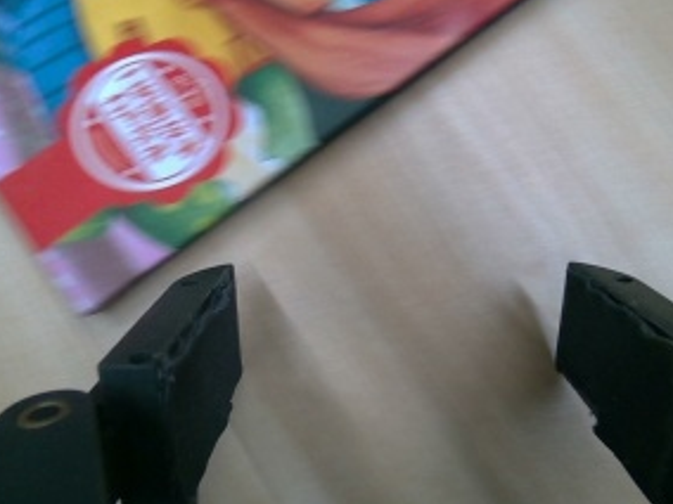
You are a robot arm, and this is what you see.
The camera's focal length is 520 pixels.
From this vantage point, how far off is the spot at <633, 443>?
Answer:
Close to 3 inches.
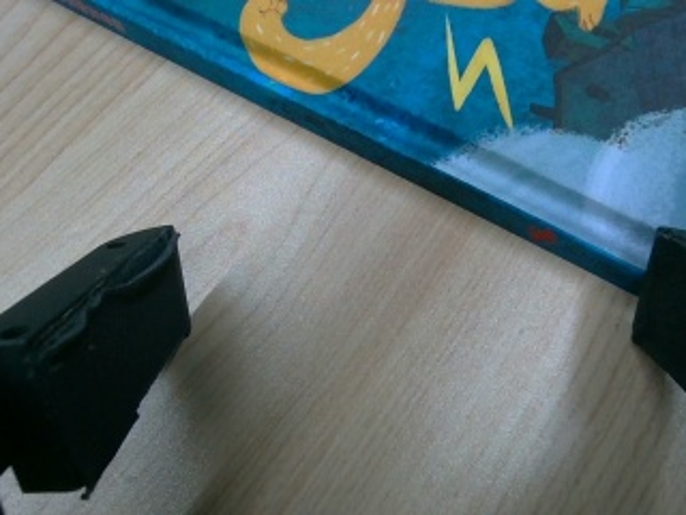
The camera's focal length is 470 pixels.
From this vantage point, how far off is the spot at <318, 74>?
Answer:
Close to 5 inches.
